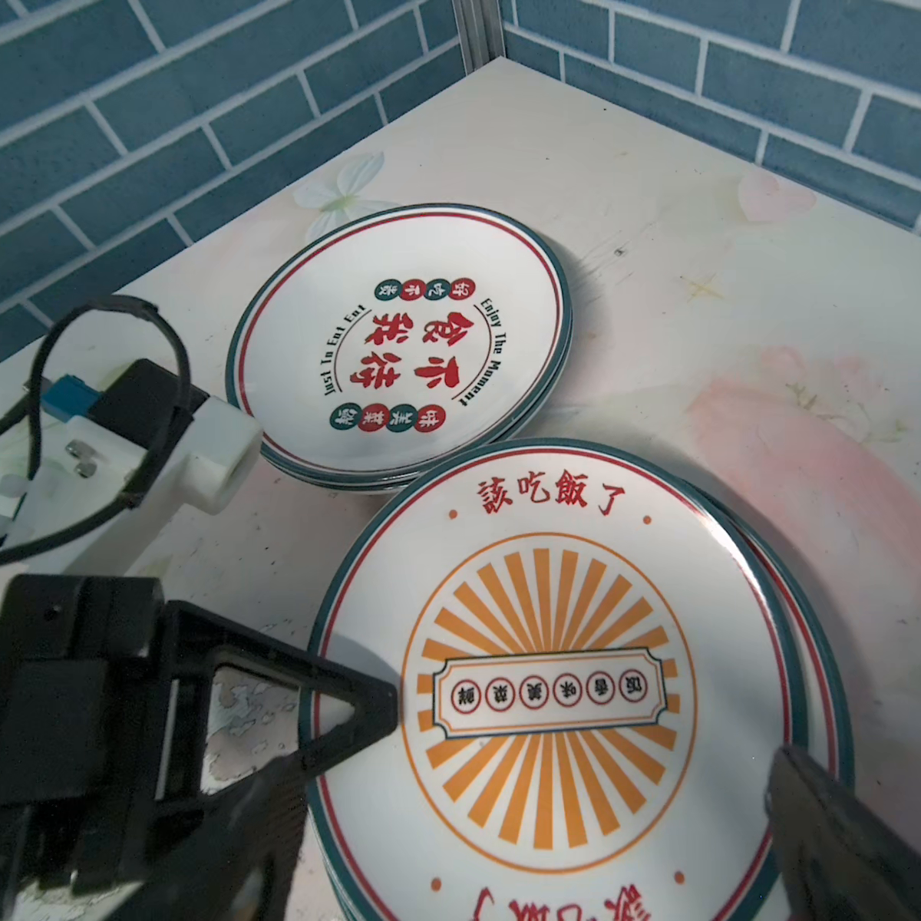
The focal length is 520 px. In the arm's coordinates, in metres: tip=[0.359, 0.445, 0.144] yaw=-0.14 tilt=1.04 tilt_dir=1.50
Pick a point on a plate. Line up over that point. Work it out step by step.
Plate: pixel (552, 589)
Going straight down, the gripper lands at: (560, 807)
Offset right in the picture ≈ 0.001 m
Offset up in the picture ≈ 0.075 m
Picture right, in the arm's axes = (cos(yaw), sin(yaw)) = (cos(-0.14), sin(-0.14)) = (0.990, -0.140)
Picture up, in the arm's axes = (-sin(yaw), cos(yaw)) = (0.140, 0.990)
Move = offset right * picture right + offset up * picture up = 0.001 * (0.990, -0.140) + 0.075 * (0.140, 0.990) = (0.011, 0.074) m
Target = tip + move = (0.359, 0.445) + (0.011, 0.074) = (0.370, 0.519) m
Length of the move = sqrt(0.011^2 + 0.074^2) = 0.075 m
Lined up to begin with (within 0.02 m)? 0.075 >= 0.02, so no
